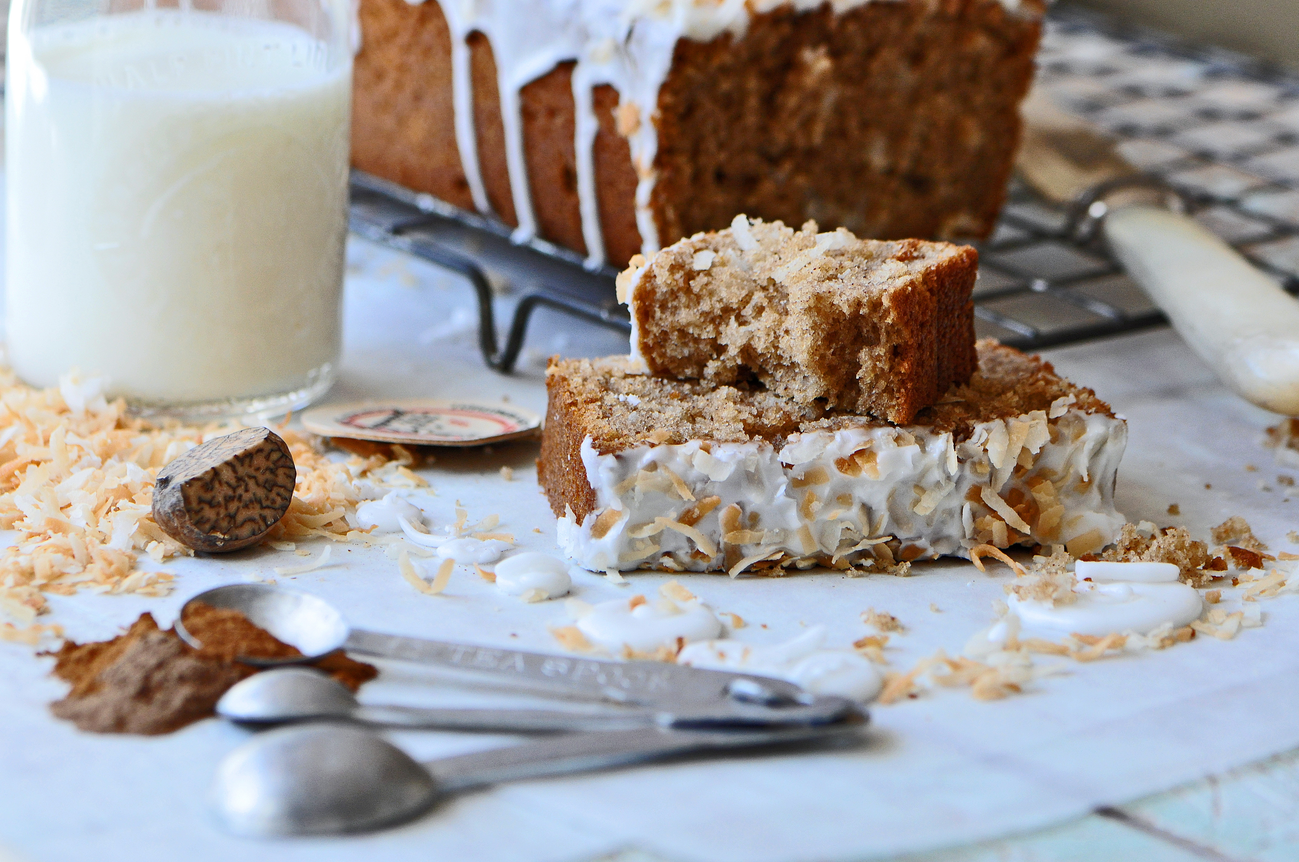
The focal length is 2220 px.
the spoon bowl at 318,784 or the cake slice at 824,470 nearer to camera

the spoon bowl

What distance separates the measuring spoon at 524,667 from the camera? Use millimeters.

about 326 mm

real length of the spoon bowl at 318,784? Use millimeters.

about 30 mm

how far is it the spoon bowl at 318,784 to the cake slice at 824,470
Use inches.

about 4.4 in

